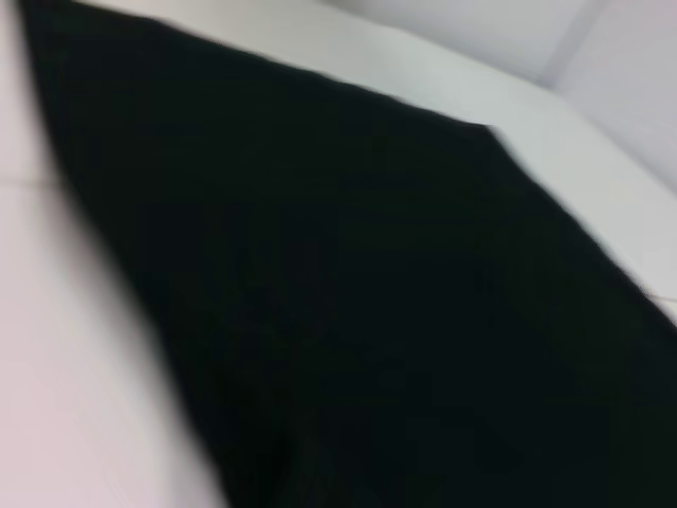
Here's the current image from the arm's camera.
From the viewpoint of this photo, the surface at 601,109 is 107.8 cm away.
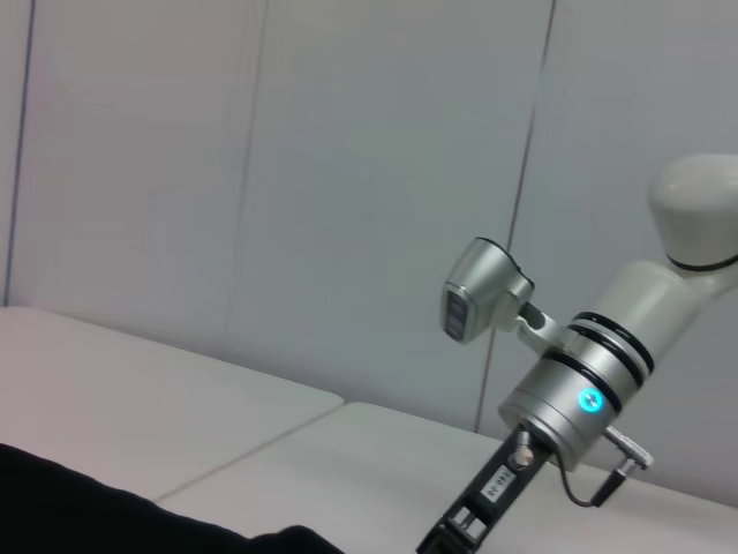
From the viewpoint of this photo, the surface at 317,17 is 92.3 cm away.
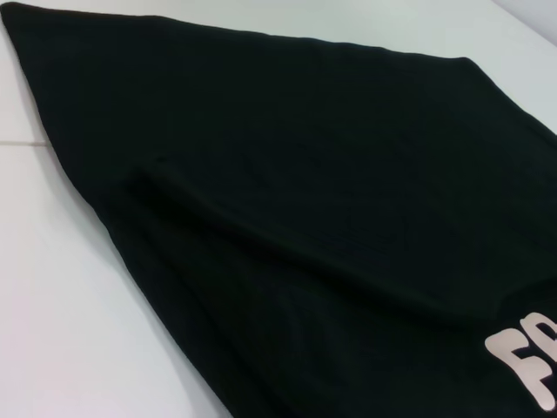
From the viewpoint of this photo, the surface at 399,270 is 31.9 cm away.
